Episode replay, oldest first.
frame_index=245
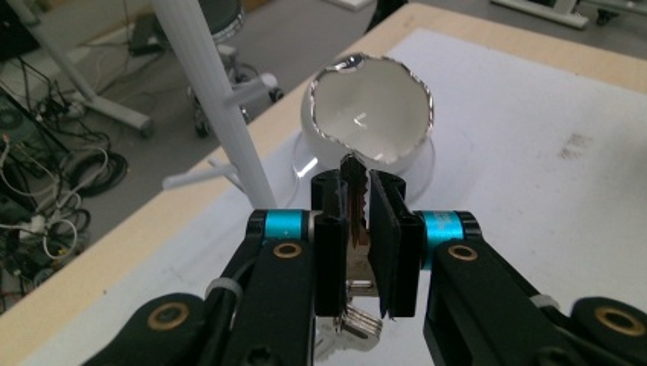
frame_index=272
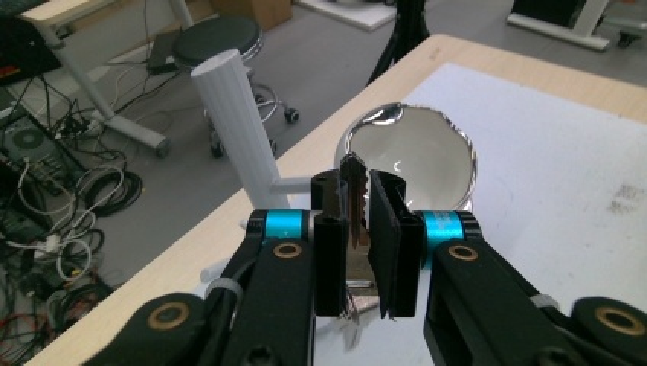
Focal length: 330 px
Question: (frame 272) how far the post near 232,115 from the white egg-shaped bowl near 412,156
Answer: around 0.258 metres

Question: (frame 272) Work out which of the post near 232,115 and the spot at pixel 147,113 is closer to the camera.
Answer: the post near 232,115

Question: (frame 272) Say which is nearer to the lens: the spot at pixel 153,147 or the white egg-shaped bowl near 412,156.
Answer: the white egg-shaped bowl near 412,156

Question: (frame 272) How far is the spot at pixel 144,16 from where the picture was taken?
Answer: around 1.498 metres

